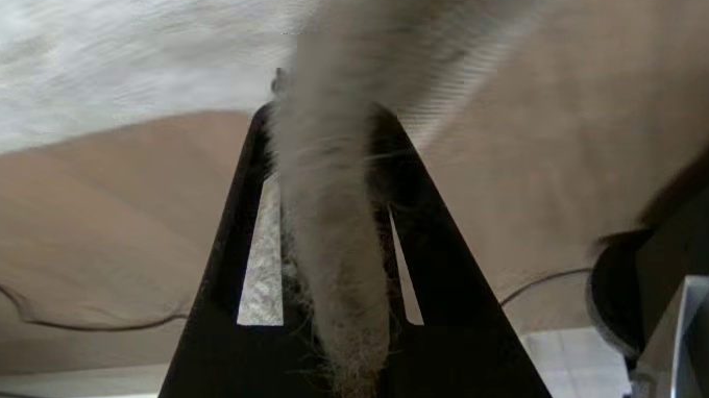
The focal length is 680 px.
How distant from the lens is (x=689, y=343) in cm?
59.3

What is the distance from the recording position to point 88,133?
500 mm

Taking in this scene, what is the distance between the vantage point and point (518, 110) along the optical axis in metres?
0.529

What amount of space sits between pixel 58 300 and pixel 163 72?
691 millimetres

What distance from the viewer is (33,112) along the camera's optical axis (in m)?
0.461

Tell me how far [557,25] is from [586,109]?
0.130 metres

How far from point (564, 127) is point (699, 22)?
14.1 cm

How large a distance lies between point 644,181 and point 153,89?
47.5 centimetres

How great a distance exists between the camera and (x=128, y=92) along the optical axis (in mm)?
444

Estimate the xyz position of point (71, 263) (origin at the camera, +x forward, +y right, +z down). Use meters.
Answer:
(0.824, -0.358, 0.082)

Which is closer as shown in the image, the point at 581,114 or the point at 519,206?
the point at 581,114

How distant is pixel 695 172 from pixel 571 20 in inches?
12.33

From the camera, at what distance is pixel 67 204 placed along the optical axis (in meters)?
0.638

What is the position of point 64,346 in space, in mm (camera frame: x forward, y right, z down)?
(1329, -590, 301)

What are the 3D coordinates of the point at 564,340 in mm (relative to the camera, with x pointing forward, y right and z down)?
(1391, 399, 270)

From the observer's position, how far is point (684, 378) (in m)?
0.593

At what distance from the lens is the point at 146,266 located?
84.9 cm

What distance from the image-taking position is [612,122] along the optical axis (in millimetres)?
561

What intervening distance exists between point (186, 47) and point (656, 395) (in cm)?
48.5
